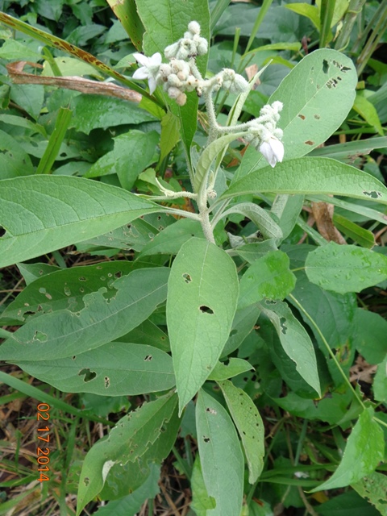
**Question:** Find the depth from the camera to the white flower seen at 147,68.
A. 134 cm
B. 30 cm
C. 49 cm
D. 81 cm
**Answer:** B. 30 cm

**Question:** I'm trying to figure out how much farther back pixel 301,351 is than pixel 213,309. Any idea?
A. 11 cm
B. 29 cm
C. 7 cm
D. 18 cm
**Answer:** C. 7 cm

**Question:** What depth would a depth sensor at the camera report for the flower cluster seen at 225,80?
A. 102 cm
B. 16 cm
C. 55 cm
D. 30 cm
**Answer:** D. 30 cm

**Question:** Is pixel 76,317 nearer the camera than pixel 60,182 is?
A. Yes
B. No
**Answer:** B. No

